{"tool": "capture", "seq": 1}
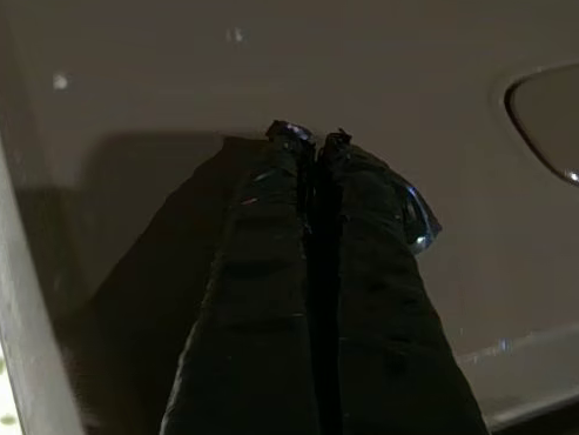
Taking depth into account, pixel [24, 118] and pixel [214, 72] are 4.7 centimeters apart.
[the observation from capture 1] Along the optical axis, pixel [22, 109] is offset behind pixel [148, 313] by 2.6 centimeters.
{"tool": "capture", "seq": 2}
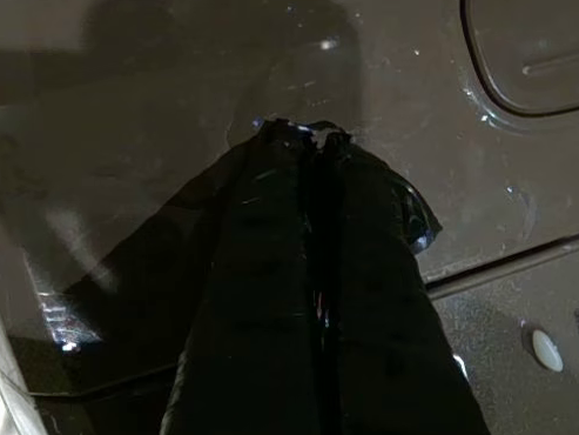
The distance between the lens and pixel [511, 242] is 13.7 centimeters.
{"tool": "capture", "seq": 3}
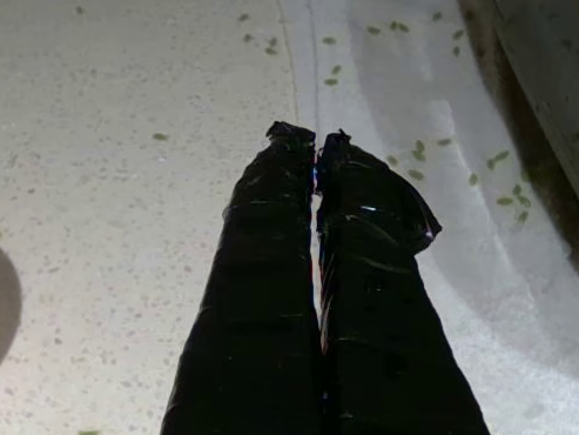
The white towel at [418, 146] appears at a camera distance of 39.9 centimeters.
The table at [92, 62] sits 42.2 centimeters from the camera.
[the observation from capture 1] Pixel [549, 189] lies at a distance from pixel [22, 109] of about 12.5 centimeters.
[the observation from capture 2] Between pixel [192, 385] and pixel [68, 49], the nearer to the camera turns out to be pixel [192, 385].
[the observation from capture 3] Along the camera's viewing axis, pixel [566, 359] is 32.9 centimeters out.
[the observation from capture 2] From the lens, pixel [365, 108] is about 13.1 centimeters away.
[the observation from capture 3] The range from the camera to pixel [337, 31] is 45.0 centimeters.
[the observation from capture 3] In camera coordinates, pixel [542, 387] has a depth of 32.1 centimeters.
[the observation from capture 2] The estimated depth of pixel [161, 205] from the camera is 12.1 centimeters.
